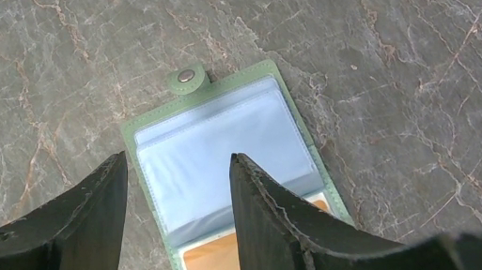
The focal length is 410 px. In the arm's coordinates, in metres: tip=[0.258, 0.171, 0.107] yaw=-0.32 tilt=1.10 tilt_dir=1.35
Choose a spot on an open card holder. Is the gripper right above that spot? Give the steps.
Open card holder: at (237, 134)
Where the gripper would land: (207, 174)
Offset right in the image ≈ 0.018 m
Offset up in the image ≈ 0.023 m
Image right, in the arm's axes = (cos(yaw), sin(yaw)) = (cos(-0.32), sin(-0.32)) = (0.949, -0.315)
Image up, in the arm's axes = (-sin(yaw), cos(yaw)) = (0.315, 0.949)
Move = offset right × image right + offset up × image up = 0.018 × (0.949, -0.315) + 0.023 × (0.315, 0.949) = (0.024, 0.016) m
New position = tip + move = (0.258, 0.171) + (0.024, 0.016) = (0.282, 0.187) m
Distance to move = √(0.024² + 0.016²) = 0.029 m
Lined up (within 0.02 m)? 0.029 ≥ 0.02, so no
